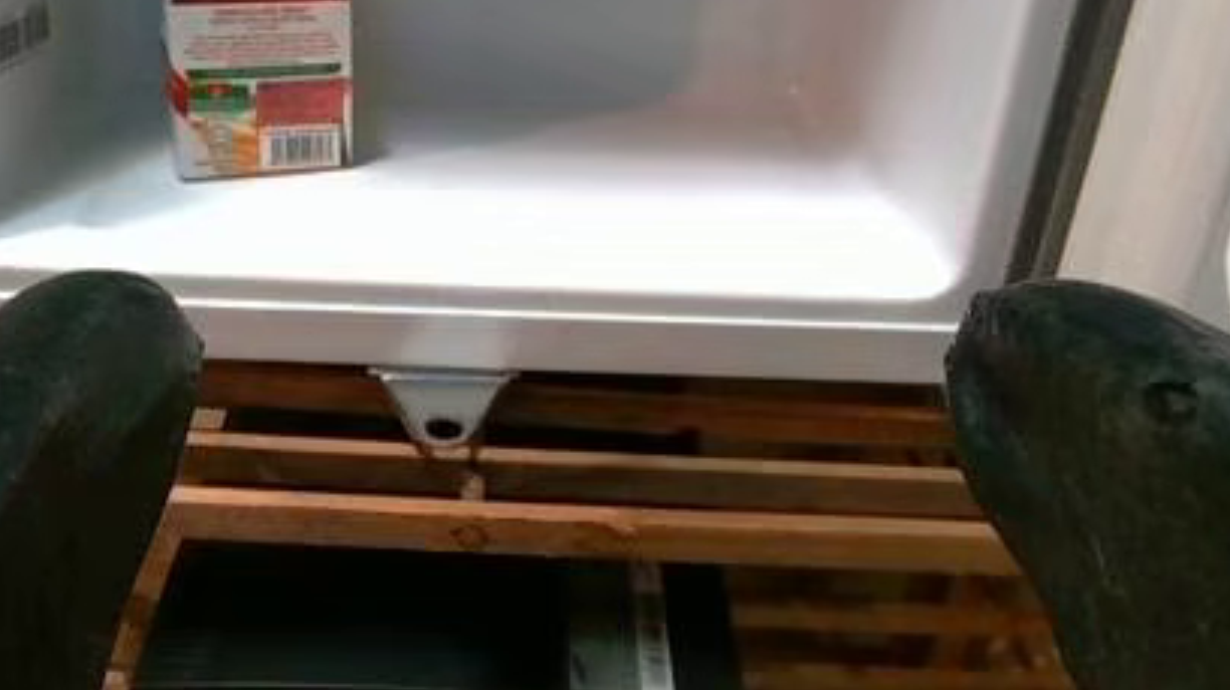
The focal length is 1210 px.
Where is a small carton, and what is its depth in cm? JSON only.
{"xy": [254, 13], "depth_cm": 45.0}
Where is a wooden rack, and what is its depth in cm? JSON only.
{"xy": [818, 492], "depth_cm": 38.7}
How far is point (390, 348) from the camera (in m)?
0.419
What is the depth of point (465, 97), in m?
0.562
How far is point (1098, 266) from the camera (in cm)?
33.6
